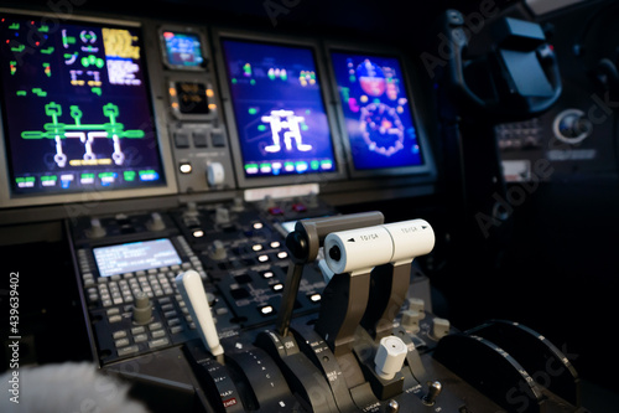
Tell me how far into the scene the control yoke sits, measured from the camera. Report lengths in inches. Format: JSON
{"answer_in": 35.9}
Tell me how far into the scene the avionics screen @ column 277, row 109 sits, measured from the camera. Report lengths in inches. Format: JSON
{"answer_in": 40.7}
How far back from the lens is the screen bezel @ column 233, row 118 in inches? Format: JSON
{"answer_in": 38.7}
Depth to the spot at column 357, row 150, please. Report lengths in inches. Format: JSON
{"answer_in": 42.9}
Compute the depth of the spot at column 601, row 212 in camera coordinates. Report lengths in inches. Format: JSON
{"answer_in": 36.0}
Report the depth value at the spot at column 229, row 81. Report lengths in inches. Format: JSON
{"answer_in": 39.5}
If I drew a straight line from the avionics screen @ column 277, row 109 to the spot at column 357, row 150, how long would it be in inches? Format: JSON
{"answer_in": 7.0}
